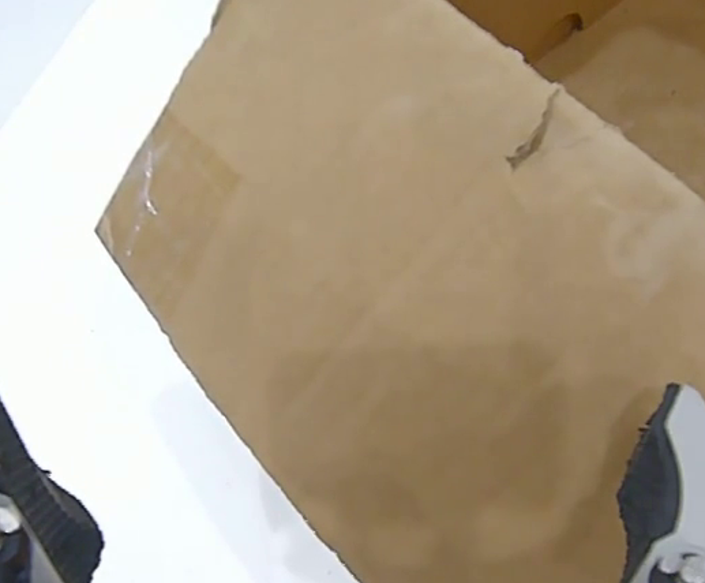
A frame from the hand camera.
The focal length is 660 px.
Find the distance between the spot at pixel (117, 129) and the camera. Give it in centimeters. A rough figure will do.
It's 36cm away.
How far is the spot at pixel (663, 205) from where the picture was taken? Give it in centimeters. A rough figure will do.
I'd say 12cm.
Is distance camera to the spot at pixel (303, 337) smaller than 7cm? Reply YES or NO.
NO
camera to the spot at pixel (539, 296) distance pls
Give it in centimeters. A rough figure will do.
Roughly 13cm from the viewpoint.
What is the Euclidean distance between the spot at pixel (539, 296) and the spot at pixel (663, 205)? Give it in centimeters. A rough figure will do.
Roughly 3cm.
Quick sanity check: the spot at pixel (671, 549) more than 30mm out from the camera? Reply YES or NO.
YES
